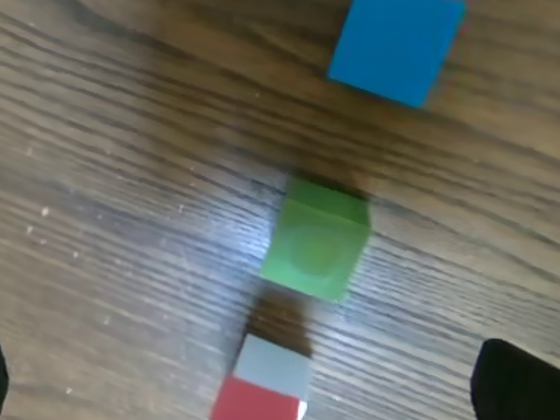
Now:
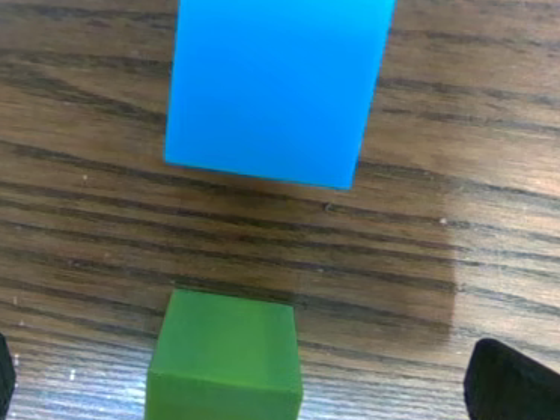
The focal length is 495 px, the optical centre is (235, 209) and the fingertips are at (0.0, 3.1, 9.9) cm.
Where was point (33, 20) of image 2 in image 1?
out of view
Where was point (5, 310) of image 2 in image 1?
[183, 173]
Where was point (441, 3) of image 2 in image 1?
[495, 23]
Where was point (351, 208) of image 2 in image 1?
[418, 143]
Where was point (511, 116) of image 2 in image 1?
[528, 99]
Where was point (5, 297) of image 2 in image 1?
[186, 165]
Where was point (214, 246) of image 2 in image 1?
[326, 153]
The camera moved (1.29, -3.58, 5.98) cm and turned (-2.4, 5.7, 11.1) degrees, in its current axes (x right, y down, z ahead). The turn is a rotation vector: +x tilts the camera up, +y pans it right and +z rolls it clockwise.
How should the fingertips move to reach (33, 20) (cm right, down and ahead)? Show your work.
Match in image 1: out of view, so can't triangulate
Depth by eye ≈ 8.6 cm
Right of the camera = (x − centre x) × depth / focal length = (33 − 235) × 8.6 / 495 = -3.5 cm
Down from the camera = (y − centre y) × depth / focal length = (20 − 209) × 8.6 / 495 = -3.3 cm
Offset = (right, down, depth) − fingertips = (-3.5, -3.3, 8.6) − (0.0, 3.1, 9.9) = (-3.5, -6.4, -1.3) cm
Would closing now pinch that exact spot? no
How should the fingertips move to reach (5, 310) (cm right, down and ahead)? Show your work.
Match in image 1: (183, 173)
Lens distortion: small
Without the rotation = (183, 173) rotated by (2.4, -5.7, -11.1) degrees = (124, 167)
Shift in y = 167 − 310 = -143 px
Pixels from centre = 167 − 209 = -42 px
Depth = (focal length × move down − pixels from centre × move ahead) / shift = (495 × (-3.58) − (-42) × 5.98) / (-143) = (-1772.1 − (-251.16)) / (-143) = -1520.94 / (-143) = 10.6 cm
Right of the camera = (x − centre x) × depth / focal length = (5 − 235) × 10.6 / 495 = -4.9 cm
Down from the camera = (y − centre y) × depth / focal length = (310 − 209) × 10.6 / 495 = 2.2 cm
Offset = (right, down, depth) − fingertips = (-4.9, 2.2, 10.6) − (0.0, 3.1, 9.9) = (-4.9, -0.9, 0.7) cm
Would closing now pinch that exact spot? no
